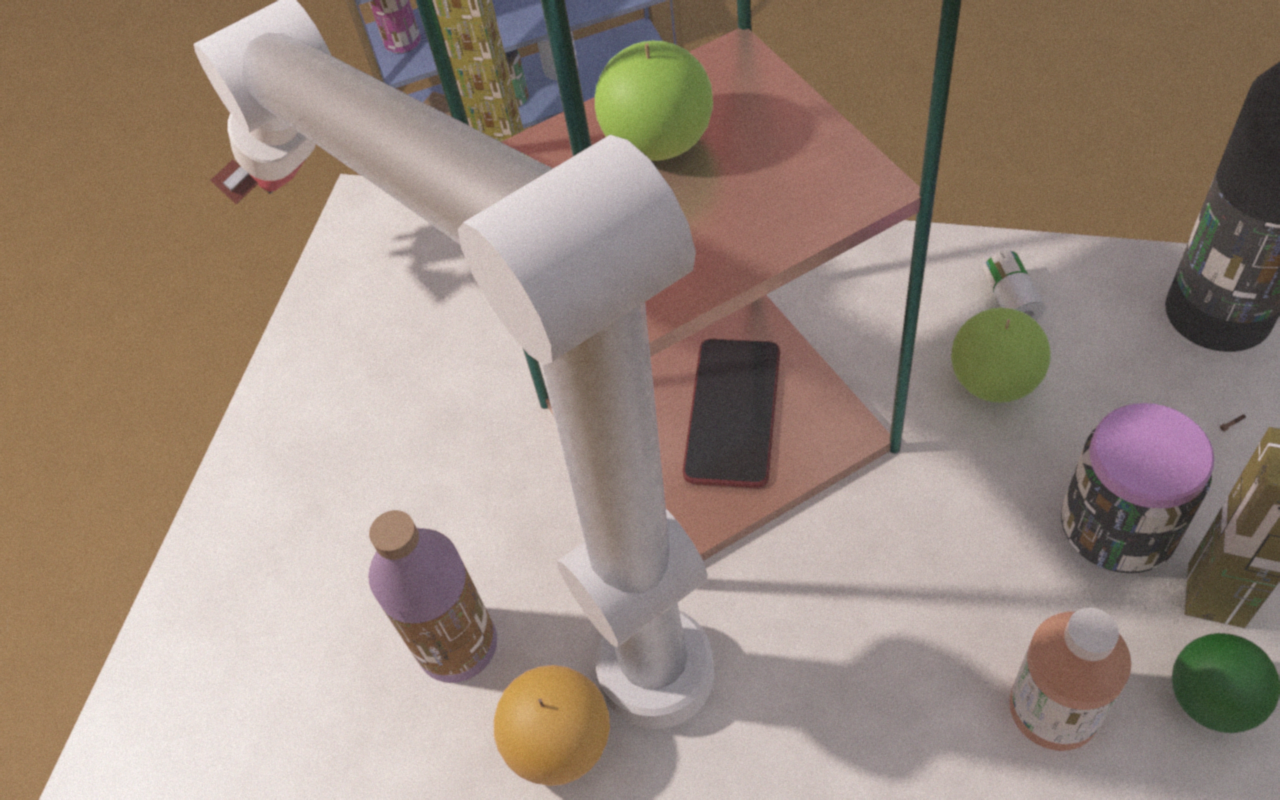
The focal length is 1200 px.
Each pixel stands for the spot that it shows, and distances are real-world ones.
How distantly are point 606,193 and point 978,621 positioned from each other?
0.569 metres

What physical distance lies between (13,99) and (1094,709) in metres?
2.432

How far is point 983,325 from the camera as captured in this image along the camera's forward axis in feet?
3.165

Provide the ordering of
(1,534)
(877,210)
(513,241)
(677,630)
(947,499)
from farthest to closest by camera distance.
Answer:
(1,534) → (947,499) → (677,630) → (877,210) → (513,241)

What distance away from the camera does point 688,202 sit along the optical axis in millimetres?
763

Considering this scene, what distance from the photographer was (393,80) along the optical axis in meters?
2.061

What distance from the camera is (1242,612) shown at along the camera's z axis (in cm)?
85.4

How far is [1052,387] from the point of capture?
3.302 ft

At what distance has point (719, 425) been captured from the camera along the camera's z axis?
0.994 metres

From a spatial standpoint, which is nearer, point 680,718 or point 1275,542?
point 1275,542

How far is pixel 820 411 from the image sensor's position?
1001mm

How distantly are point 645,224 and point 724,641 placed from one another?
51.8 centimetres

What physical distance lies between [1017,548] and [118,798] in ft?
2.309

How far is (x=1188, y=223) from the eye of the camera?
193.6cm

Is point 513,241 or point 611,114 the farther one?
point 611,114

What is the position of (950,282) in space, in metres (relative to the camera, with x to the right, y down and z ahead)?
(0.280, -0.106, 1.081)

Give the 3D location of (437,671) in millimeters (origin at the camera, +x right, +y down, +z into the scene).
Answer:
(-151, 203, 895)
